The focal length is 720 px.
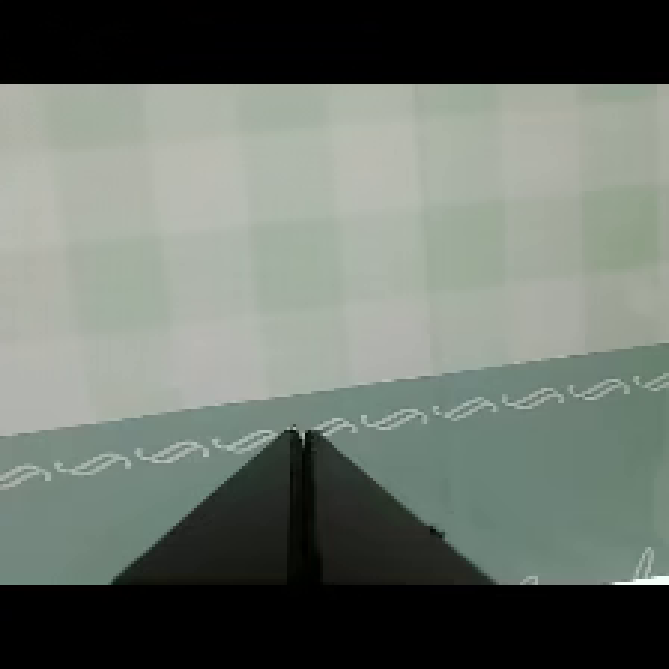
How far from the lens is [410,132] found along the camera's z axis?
12.45 inches

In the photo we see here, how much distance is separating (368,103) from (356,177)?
32mm

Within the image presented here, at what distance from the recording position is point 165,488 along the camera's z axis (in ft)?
1.062

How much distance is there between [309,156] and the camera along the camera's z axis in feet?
1.021

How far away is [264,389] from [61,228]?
0.111 meters

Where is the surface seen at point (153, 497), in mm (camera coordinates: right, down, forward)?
(-71, 68, 323)

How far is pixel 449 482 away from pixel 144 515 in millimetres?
144

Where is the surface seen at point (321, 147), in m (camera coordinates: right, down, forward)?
(0.004, -0.086, 0.311)

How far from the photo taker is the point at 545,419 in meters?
0.349

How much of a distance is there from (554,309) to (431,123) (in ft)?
0.343

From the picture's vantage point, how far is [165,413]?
12.51 inches

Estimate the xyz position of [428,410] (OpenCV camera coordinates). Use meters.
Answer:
(0.055, 0.031, 0.339)

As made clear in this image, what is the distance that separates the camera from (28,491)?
31.4 centimetres

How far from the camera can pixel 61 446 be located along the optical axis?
31.4 centimetres

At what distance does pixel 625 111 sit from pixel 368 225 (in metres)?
0.131

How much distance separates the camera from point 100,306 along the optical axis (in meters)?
0.307

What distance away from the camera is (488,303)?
0.335 metres

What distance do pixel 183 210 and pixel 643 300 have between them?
222 mm
